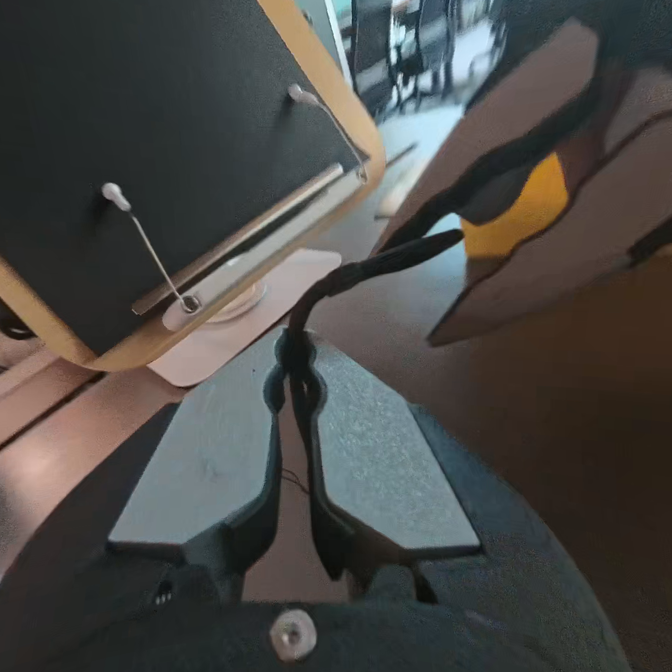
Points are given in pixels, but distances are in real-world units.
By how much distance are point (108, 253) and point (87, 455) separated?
0.559ft

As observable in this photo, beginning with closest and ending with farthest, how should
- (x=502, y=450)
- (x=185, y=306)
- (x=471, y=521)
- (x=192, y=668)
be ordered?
(x=192, y=668) → (x=471, y=521) → (x=502, y=450) → (x=185, y=306)

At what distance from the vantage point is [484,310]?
0.467 feet

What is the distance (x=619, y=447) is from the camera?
20.1 cm

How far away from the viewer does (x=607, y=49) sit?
0.14 m

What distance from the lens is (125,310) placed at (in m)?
0.23

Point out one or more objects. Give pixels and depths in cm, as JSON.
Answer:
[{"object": "black strap", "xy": [359, 276], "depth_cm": 13.5}]

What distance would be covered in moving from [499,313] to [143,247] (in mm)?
218

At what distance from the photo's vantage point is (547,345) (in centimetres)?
26.5

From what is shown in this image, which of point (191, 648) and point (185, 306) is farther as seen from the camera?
point (185, 306)

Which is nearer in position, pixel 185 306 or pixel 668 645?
pixel 668 645

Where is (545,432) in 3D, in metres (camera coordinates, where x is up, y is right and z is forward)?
(-0.053, 0.111, 0.216)

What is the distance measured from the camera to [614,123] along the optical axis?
0.503 ft

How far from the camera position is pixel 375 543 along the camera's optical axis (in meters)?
0.06

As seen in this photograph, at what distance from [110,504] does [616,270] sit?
14.9 centimetres

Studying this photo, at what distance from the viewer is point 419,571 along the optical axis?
2.37 inches

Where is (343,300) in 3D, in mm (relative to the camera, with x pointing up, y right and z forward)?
(31, 4, 369)

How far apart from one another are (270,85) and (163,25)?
0.284ft
